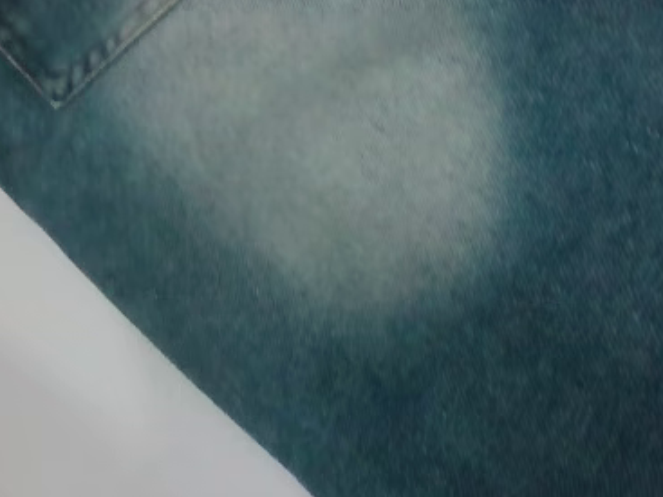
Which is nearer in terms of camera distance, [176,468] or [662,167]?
[662,167]

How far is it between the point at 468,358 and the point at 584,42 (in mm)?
70

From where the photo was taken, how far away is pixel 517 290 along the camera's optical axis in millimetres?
229

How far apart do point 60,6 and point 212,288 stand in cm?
11.8

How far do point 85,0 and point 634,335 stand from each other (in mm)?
208

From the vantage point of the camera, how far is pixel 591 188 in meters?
0.220

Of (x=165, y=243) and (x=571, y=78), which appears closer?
(x=571, y=78)

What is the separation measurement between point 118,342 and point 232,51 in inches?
3.47

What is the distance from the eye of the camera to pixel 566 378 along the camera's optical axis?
0.717ft

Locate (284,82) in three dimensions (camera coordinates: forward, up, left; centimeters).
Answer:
(28.1, 4.3, 1.2)

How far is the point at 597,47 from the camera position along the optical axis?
0.222 metres

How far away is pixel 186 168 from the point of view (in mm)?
300

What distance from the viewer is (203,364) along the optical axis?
0.286 metres

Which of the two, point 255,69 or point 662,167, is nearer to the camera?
point 662,167

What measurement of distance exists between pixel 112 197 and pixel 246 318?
6.6 cm

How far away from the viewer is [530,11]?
0.768 ft

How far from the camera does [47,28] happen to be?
13.74 inches

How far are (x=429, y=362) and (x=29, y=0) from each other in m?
0.196

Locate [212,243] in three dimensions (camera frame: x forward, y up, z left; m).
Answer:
(0.290, 0.001, 0.032)

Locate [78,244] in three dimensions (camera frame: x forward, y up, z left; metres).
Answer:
(0.326, 0.001, 0.075)

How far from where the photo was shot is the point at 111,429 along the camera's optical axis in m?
0.309
